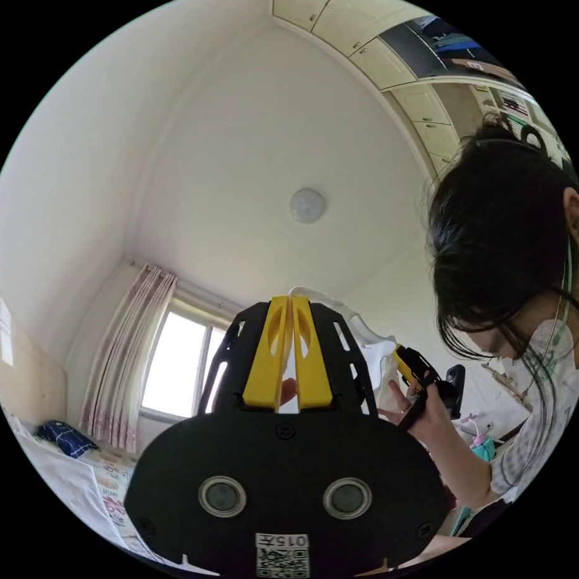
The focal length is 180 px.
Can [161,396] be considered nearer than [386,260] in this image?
Yes

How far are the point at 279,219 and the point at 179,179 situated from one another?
4.608 ft

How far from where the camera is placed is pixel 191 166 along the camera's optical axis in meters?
1.591

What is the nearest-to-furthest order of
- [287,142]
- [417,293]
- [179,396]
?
[287,142]
[179,396]
[417,293]

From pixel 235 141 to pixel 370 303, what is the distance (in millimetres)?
3062

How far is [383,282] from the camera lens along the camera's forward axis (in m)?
2.832

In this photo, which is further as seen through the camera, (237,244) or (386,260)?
(386,260)

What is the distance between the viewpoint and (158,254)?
2.334 m

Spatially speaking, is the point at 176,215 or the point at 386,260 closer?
the point at 176,215

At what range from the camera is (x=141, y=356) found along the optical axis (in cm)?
157.1

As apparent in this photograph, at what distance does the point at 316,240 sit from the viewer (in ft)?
8.271

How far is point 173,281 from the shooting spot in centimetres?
261.3

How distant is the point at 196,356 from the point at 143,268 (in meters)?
1.670

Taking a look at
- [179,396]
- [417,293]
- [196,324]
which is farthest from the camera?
[196,324]

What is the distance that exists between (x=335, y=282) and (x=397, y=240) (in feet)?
4.405

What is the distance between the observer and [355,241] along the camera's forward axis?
2581mm

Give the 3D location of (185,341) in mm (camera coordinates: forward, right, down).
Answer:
(2496, -1684, 841)

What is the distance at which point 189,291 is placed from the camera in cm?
290.6

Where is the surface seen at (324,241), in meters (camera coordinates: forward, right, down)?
(2.542, 0.527, -0.714)

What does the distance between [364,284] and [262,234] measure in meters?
2.033

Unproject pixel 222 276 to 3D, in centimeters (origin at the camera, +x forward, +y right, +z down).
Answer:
(282.3, -112.7, -21.8)

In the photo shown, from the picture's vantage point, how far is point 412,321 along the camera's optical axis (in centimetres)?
220.7

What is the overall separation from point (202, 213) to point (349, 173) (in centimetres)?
197.4
